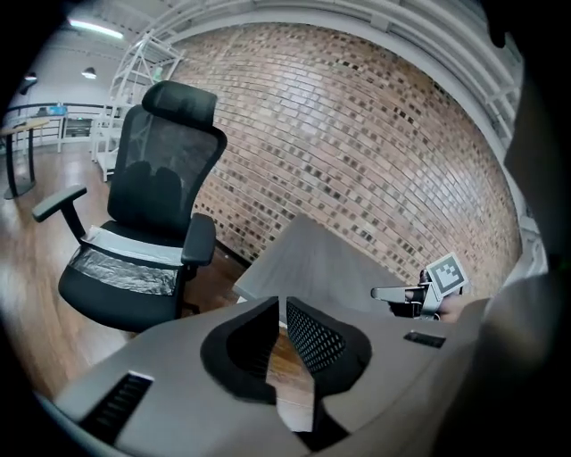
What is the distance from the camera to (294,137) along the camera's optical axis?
83.3cm

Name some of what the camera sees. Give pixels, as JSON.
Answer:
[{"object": "sheet", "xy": [124, 267]}]

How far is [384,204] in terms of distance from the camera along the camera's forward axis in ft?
2.61

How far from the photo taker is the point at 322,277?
40.3 cm

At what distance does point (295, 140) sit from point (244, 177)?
0.48 m

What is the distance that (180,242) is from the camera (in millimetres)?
567

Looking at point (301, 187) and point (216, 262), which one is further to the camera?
point (216, 262)

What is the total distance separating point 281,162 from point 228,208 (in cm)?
59.5

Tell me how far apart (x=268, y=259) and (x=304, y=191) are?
687mm

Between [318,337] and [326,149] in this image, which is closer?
[318,337]

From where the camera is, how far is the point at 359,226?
88.3cm

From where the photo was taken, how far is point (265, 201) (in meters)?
1.02

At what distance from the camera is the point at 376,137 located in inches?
27.12

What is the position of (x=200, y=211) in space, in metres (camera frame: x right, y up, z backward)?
(-0.857, 0.159, -1.224)

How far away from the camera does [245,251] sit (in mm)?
1203

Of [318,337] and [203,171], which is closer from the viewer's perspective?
[318,337]

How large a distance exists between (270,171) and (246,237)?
0.59 metres

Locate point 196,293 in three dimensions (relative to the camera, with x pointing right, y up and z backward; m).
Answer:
(-0.637, -0.480, -0.809)
